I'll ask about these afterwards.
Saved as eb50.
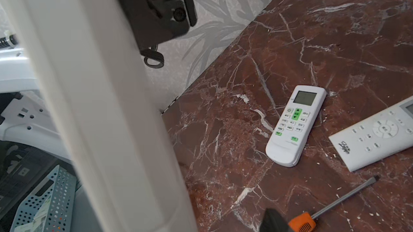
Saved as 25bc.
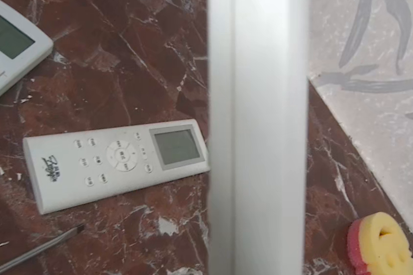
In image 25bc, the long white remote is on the left.
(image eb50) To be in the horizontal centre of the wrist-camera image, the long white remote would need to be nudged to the left.
